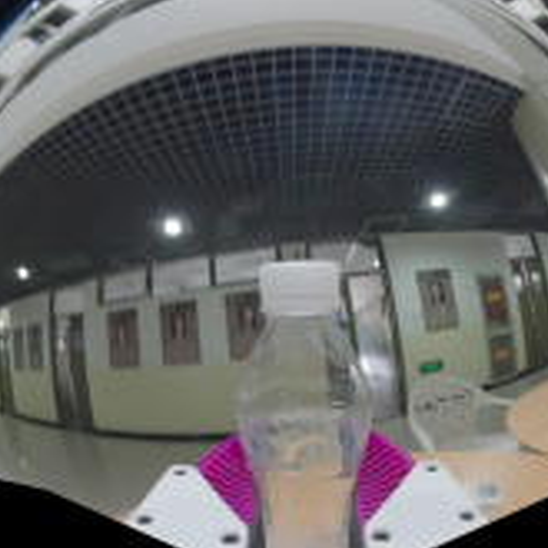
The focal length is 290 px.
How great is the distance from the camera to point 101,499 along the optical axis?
5.142 feet

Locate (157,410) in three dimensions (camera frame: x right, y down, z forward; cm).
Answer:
(-177.2, 192.1, 369.4)

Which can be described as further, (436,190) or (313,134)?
(436,190)

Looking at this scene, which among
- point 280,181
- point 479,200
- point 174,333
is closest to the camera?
point 280,181

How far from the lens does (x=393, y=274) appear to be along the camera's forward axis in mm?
3952

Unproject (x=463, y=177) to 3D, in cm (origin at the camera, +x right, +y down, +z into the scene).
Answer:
(192.9, -109.2, 246.0)

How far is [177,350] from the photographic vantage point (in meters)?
3.878

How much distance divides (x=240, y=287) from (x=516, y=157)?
3.788m

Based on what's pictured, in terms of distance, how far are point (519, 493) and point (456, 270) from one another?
439.5 cm

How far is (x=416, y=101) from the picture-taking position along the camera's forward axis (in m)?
1.572

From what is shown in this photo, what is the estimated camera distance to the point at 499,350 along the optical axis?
3491mm

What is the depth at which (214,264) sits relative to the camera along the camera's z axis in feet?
13.587

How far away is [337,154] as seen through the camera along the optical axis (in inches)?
86.26

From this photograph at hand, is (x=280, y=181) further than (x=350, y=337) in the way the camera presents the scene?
No

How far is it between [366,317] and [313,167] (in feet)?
7.918

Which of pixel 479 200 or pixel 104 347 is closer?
pixel 479 200

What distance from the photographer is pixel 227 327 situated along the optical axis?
3.900 m

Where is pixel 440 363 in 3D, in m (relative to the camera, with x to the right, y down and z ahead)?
(2.395, 1.254, 3.572)

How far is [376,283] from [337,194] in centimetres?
177.5

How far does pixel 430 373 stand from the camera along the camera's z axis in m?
3.554

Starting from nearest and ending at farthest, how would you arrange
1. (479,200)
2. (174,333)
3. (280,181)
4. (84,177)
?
(84,177) → (280,181) → (479,200) → (174,333)

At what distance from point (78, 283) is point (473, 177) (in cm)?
584.6

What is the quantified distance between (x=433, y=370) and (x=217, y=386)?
10.137 ft
